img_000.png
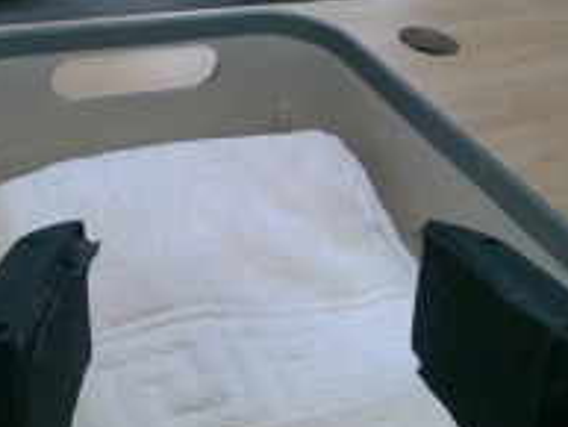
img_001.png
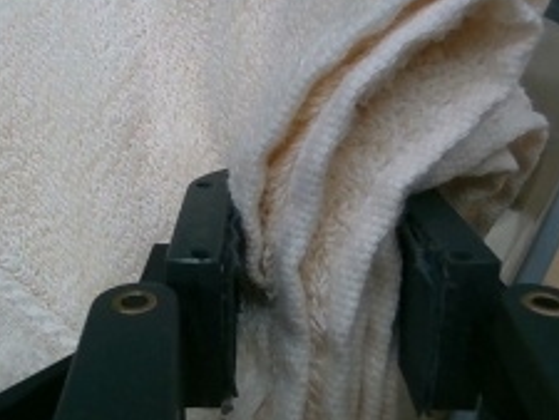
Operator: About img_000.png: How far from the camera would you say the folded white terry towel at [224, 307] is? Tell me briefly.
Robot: 20.8 cm.
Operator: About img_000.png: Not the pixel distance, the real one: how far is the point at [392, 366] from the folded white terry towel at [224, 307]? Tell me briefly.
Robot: It's about 5.7 cm.
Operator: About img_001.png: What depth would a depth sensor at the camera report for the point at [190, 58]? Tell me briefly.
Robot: 9.6 cm from the camera.
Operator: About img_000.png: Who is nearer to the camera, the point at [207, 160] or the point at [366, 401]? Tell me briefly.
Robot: The point at [366, 401] is in front.
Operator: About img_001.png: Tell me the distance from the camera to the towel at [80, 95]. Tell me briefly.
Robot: The towel at [80, 95] sits about 10.2 cm away.
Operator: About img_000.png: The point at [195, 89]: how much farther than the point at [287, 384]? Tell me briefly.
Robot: by 13.1 cm
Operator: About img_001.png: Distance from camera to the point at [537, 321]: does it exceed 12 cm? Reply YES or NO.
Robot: NO
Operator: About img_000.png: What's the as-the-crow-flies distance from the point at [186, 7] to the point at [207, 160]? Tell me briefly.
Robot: roughly 166.9 cm
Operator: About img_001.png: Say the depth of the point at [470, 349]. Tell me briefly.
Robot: Maybe 7.7 cm.
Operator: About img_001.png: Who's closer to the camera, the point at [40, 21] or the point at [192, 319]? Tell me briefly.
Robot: The point at [192, 319], by the look of it.
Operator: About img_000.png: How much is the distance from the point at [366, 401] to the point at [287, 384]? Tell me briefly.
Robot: Around 2.5 cm, point to point.
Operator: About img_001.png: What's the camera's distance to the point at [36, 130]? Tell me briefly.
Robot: Close to 10.1 cm.
